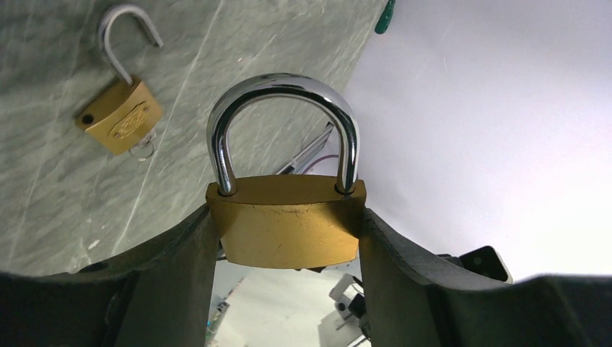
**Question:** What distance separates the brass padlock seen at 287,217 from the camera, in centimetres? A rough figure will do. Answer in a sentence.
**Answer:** From the viewpoint of this photo, the brass padlock seen at 287,217 is 12 cm away.

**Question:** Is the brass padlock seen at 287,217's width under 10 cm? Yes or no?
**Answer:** yes

